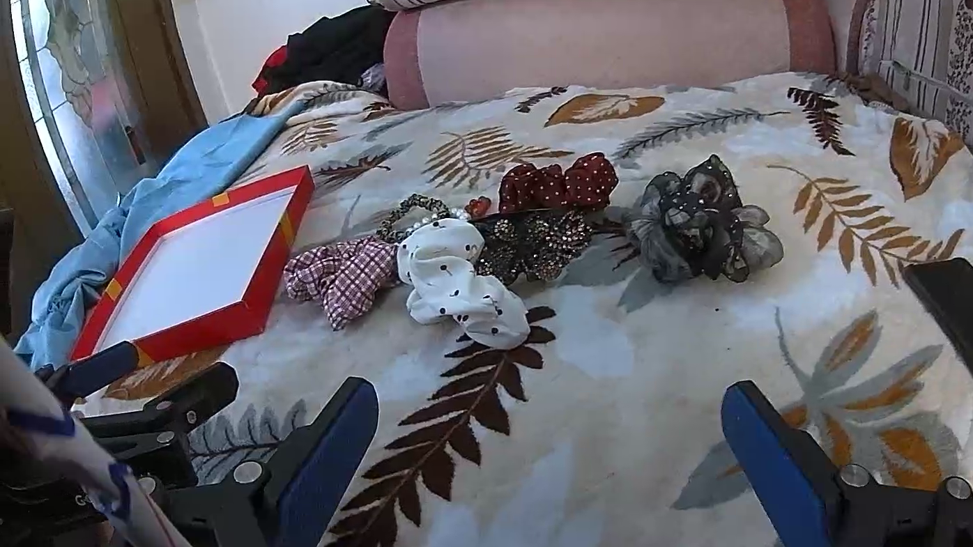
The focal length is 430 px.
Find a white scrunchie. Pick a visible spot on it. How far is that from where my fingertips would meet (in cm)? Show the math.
Where the fingertips would meet: pixel (552, 377), depth ≈ 12.9 cm
White scrunchie: pixel (438, 255), depth ≈ 22.3 cm
Ahead = object depth - fingertip depth = 22.3 - 12.9 = 9.4 cm
Right of the fingertips ≈ -6.0 cm
Down from the fingertips ≈ -3.9 cm
Straight-line distance = sqrt(ahead^2 + right^2 + down^2) = sqrt(9.4^2 + (-6.0)^2 + (-3.9)^2) = 11.8 cm
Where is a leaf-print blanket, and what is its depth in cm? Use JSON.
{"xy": [550, 513], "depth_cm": 15.4}
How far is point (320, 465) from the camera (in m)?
0.074
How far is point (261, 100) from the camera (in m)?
0.758
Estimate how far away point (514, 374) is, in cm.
21.6
